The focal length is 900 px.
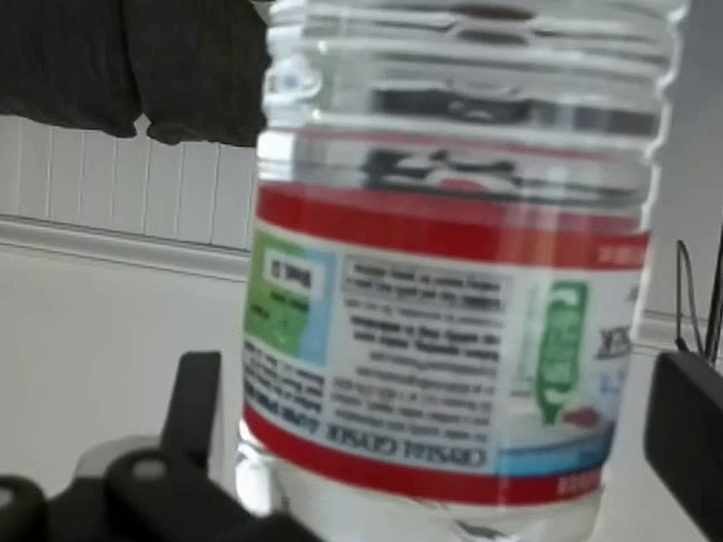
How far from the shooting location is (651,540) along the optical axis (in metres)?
1.685

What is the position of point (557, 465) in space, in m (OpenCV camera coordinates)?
(0.030, 0.030, 0.143)

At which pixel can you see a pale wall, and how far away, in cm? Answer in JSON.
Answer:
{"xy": [16, 321], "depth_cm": 206.4}

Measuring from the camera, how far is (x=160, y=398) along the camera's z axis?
2.008 m

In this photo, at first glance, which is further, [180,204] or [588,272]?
[180,204]

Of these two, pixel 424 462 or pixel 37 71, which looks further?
pixel 37 71

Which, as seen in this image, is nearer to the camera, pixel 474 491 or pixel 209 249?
pixel 474 491

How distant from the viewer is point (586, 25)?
0.131m

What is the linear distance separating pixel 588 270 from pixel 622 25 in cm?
3.6

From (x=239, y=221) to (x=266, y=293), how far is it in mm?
1791

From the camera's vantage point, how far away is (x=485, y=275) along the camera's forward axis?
0.438 ft

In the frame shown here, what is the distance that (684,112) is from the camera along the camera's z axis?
1.671 metres

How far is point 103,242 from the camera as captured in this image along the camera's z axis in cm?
198.8

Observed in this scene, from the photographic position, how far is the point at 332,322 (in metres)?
0.138

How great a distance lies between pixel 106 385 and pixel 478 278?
2011 mm

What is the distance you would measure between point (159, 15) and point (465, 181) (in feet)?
4.908

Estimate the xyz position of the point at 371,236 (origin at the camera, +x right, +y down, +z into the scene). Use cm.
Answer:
(0.1, -0.5, 13.4)

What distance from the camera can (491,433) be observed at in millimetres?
138
